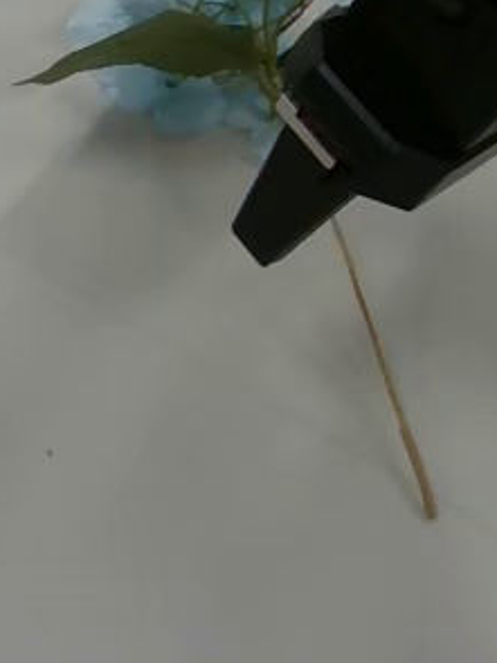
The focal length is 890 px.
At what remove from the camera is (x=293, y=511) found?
36.9cm

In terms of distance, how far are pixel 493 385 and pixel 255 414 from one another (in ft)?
0.386

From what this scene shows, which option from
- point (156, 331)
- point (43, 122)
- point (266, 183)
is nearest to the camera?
point (266, 183)

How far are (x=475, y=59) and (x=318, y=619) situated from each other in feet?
0.712

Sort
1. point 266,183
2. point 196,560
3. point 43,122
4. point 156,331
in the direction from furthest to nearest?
point 43,122, point 156,331, point 196,560, point 266,183

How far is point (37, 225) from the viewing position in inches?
16.08

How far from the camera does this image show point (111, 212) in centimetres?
42.1

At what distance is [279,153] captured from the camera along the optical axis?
295 millimetres

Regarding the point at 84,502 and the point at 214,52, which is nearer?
the point at 84,502

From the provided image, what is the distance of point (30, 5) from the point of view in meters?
0.479

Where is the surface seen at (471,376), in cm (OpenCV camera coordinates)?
(10.4, 2.0, 41.9)

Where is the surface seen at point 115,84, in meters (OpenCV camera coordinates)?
(-0.070, -0.130, 0.451)

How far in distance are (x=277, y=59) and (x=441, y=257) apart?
0.133 metres

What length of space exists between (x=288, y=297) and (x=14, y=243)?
0.129m

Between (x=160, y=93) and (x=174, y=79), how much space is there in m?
0.010

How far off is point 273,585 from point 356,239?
0.176 m

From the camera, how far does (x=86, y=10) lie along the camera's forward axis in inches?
17.43

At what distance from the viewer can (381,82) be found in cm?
26.6

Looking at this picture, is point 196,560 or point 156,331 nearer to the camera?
point 196,560

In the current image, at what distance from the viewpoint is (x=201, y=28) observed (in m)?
0.391

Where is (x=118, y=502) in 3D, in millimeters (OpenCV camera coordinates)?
(-50, 65, 355)

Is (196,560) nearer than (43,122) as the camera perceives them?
Yes

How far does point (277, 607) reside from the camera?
349mm
